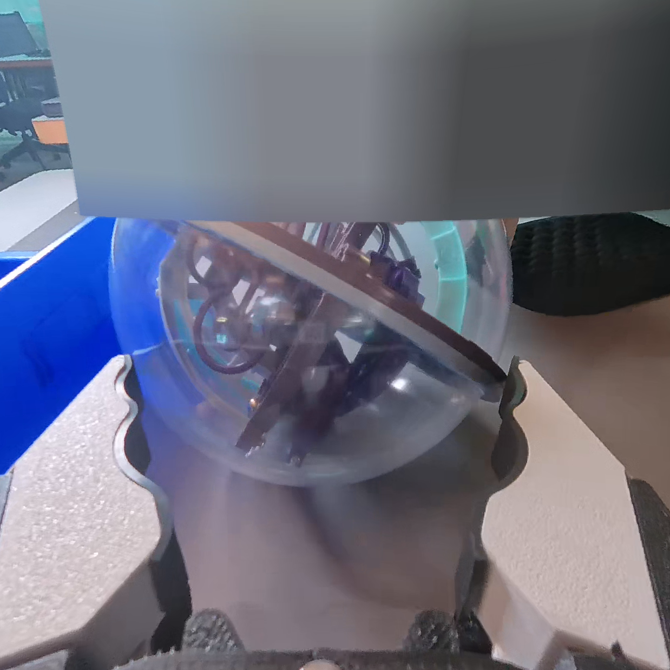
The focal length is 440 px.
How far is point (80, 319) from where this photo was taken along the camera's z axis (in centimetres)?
21.4

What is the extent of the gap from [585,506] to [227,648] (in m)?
0.065

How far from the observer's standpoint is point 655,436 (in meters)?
0.223

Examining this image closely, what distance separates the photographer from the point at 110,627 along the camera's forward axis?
56mm

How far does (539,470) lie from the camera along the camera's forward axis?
0.276ft

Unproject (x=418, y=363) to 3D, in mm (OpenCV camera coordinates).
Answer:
(23, 9, 121)

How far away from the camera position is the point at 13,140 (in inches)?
175.04

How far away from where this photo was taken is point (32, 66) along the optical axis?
273.1 cm

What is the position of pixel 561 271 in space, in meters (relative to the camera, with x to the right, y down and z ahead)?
(0.165, -0.042, 0.335)

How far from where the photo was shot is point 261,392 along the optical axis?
0.121 metres

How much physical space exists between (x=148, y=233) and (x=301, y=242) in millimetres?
48

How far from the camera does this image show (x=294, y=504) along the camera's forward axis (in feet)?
0.638

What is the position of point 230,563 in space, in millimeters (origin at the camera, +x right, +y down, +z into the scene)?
(-45, 98, 171)

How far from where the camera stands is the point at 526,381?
0.115m
